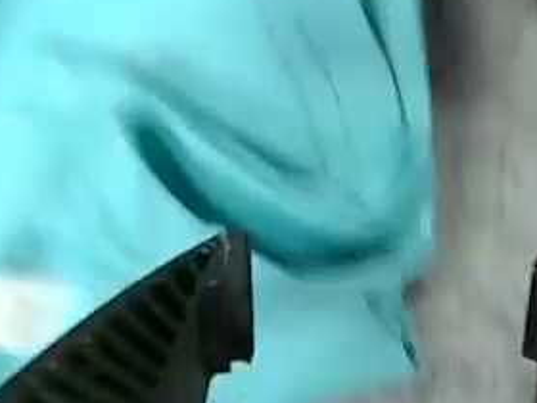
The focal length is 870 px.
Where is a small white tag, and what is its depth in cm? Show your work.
Pixel: (16, 313)
Edge pixels: (10, 352), (20, 276)
Apparent size = √((20 - 10)² + (352 - 276)²) = 77 px
Physical size ≈ 1.9 cm
Distance = focal length · physical size / apparent size = 870 · 1.9 / 77 = 21.5 cm
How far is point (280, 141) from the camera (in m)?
0.214
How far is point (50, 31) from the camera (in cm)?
20.0
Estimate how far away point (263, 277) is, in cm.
21.9
